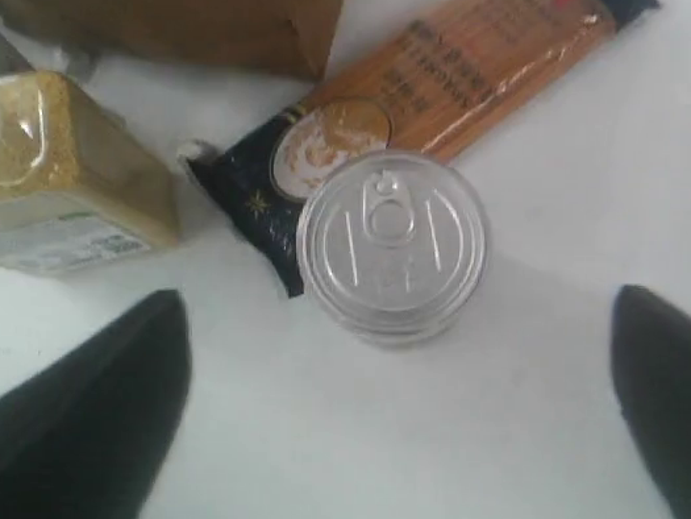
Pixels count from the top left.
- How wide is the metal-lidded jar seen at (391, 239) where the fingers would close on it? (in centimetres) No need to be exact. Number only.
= 7
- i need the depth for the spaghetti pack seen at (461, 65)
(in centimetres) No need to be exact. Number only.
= 40
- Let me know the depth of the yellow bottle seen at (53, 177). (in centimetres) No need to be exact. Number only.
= 25
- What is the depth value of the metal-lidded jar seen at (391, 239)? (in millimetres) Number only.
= 255
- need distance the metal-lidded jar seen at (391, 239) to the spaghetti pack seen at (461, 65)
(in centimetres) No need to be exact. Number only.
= 17
